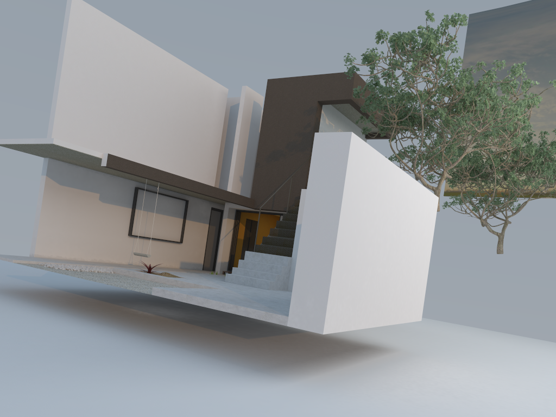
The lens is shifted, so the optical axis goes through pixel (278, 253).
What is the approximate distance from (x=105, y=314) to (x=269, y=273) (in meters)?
3.34

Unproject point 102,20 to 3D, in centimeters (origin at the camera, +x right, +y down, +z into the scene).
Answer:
(-408, -543, 1117)

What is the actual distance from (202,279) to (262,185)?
4534mm

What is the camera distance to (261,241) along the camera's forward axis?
16313mm

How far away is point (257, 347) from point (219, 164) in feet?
31.9

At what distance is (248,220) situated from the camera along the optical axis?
1560 centimetres

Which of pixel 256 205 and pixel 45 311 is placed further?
pixel 256 205

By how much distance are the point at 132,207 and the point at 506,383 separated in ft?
31.1

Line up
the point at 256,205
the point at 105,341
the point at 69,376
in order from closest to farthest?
the point at 69,376 < the point at 105,341 < the point at 256,205

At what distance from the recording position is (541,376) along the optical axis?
28.2 ft

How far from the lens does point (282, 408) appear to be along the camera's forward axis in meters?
4.67

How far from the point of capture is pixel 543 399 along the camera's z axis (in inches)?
264

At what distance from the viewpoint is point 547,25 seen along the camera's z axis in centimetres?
2075

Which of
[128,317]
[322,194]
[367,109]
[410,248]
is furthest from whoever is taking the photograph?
[367,109]

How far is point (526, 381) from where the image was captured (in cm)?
792

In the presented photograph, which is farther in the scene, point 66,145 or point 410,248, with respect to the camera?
point 66,145

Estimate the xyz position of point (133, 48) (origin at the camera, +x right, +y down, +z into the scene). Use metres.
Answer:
(-3.60, -5.14, 11.98)

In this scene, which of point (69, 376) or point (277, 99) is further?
point (277, 99)

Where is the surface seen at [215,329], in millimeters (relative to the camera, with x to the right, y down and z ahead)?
(-1115, 1363, 8594)

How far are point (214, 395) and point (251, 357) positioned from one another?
198cm

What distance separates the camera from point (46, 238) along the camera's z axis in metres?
10.6

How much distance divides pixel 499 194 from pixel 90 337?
19777mm

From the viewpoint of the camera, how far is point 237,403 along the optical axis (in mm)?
4597
